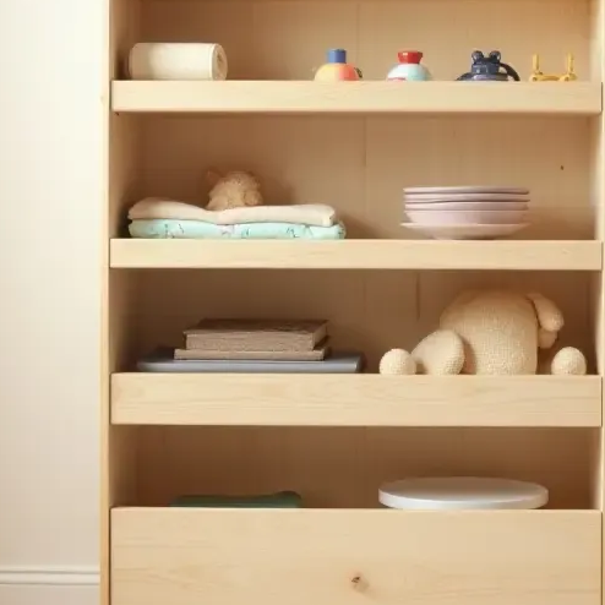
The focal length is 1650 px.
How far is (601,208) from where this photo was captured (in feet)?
8.86

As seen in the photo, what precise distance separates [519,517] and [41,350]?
0.96 metres

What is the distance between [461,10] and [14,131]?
33.7 inches

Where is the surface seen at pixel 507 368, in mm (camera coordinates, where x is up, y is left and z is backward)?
(-109, -343, -2758)

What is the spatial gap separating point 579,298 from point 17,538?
1131 millimetres

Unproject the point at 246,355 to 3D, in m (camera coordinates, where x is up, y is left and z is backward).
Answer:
(-0.09, 0.09, -2.77)

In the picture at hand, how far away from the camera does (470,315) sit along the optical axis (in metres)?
2.80

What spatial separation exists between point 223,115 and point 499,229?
583mm

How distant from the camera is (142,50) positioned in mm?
2772

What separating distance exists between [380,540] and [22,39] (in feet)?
3.73

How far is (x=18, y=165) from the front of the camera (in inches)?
121

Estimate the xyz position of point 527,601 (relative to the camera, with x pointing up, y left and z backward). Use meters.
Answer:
(-0.49, -0.37, -2.70)

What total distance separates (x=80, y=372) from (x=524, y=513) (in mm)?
886

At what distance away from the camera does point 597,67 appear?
2.81 m

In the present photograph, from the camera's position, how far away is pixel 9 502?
10.2 feet

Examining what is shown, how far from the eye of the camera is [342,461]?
10.00 ft

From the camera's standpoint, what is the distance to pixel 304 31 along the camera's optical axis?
3.02 meters

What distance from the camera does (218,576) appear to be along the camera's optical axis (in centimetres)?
274
